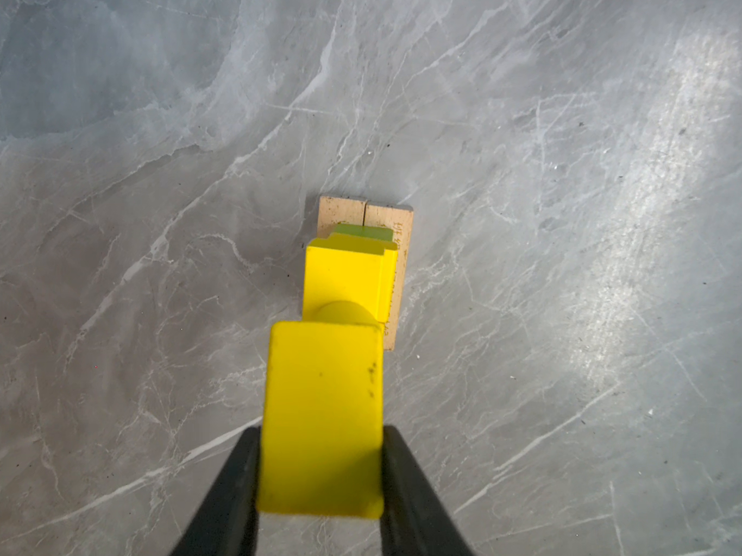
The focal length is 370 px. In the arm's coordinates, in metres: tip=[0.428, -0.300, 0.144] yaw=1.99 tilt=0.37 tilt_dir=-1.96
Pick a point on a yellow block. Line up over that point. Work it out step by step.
Yellow block: at (322, 416)
Going straight down, the gripper lands at: (317, 451)
Offset right in the picture ≈ 0.003 m
Offset up in the picture ≈ 0.013 m
Picture right, in the arm's axes = (cos(yaw), sin(yaw)) = (cos(1.99), sin(1.99)) = (-0.407, 0.913)
Picture up, in the arm's axes = (-sin(yaw), cos(yaw)) = (-0.913, -0.407)
Move = offset right × picture right + offset up × picture up = 0.003 × (-0.407, 0.913) + 0.013 × (-0.913, -0.407) = (-0.013, -0.003) m
New position = tip + move = (0.428, -0.300) + (-0.013, -0.003) = (0.415, -0.303) m
Distance to move = √((-0.013)² + (-0.003)²) = 0.013 m
Lined up before the move (within 0.02 m)? 0.013 < 0.02, so yes
